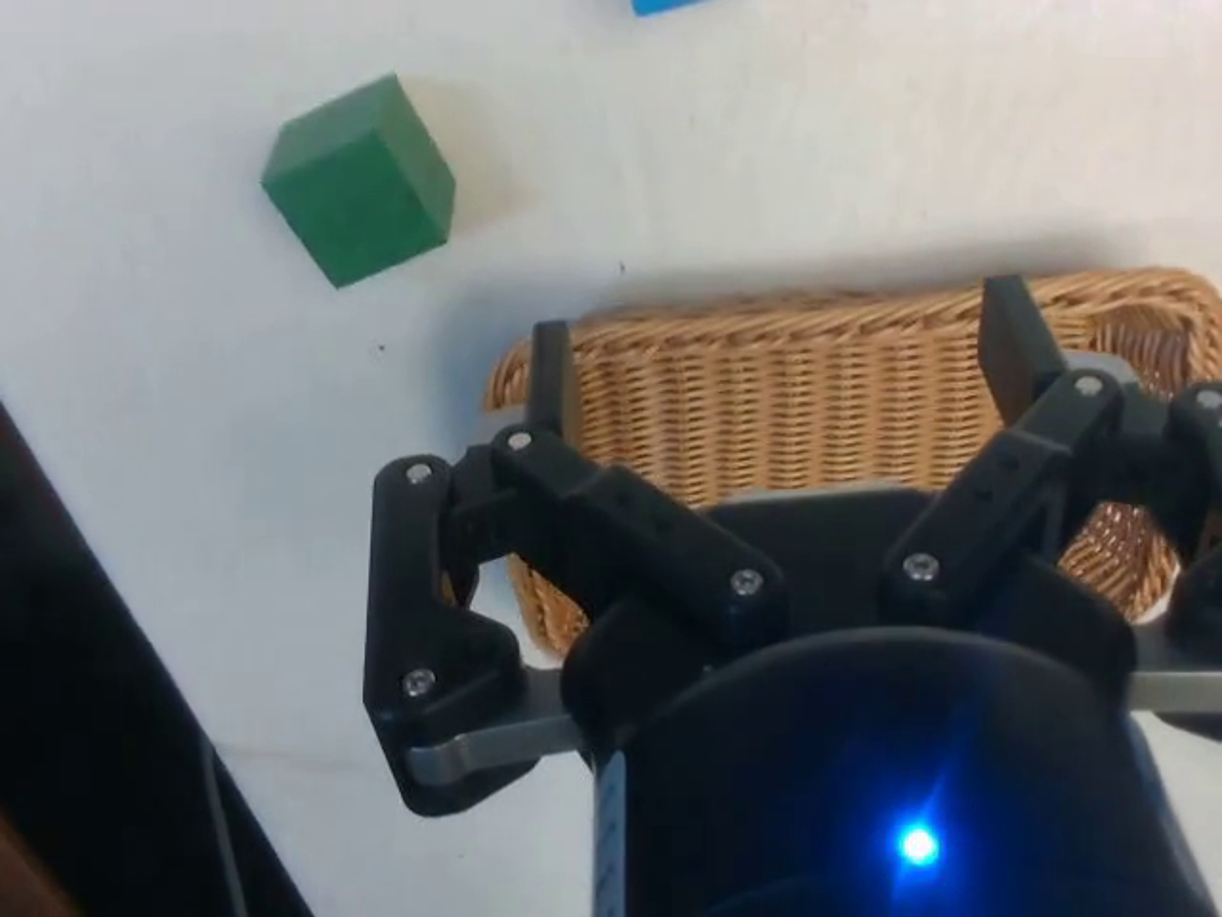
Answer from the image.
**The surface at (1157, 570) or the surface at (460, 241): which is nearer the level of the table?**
the surface at (460, 241)

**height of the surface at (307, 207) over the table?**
5.1 centimeters

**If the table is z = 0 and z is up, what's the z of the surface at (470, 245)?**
0.0 centimeters

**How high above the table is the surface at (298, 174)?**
5.1 centimeters

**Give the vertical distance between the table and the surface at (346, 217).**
5.2 centimeters

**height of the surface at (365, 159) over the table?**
5.1 centimeters

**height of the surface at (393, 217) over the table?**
5.1 centimeters

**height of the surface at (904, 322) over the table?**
5.6 centimeters

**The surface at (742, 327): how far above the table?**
6.0 centimeters

